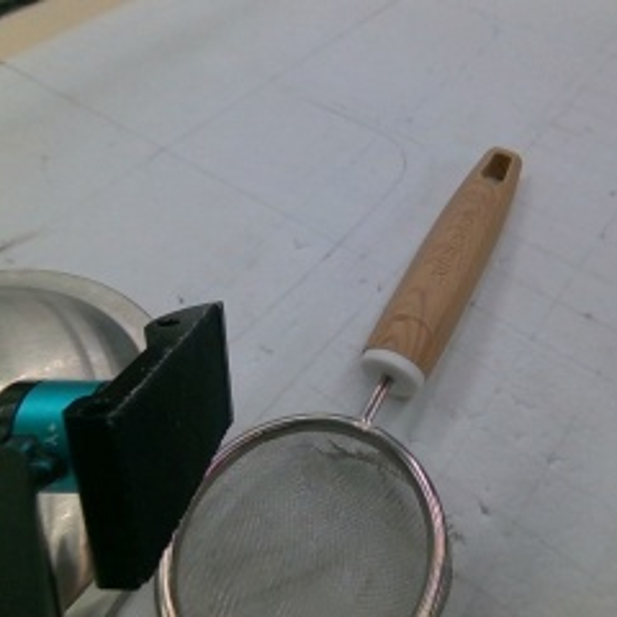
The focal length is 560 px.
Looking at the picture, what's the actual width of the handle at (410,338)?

0.8 in.

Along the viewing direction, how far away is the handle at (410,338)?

6.5 in.

